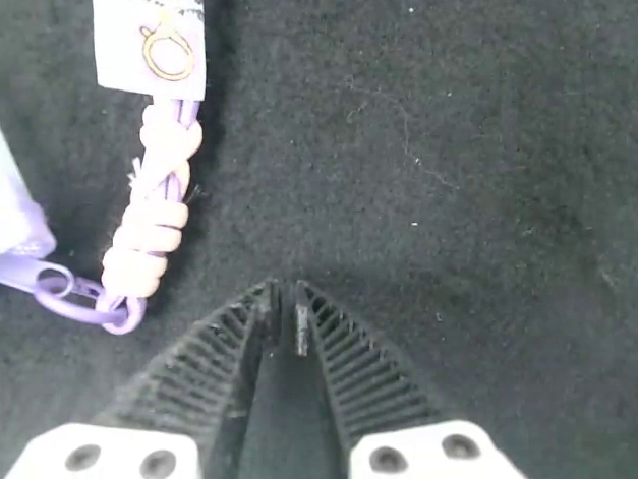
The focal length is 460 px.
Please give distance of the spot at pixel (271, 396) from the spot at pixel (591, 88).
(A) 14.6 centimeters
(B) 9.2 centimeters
(A)
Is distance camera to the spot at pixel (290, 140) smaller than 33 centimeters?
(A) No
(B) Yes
(B)
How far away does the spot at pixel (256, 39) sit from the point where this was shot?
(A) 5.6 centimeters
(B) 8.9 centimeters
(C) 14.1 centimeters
(C)
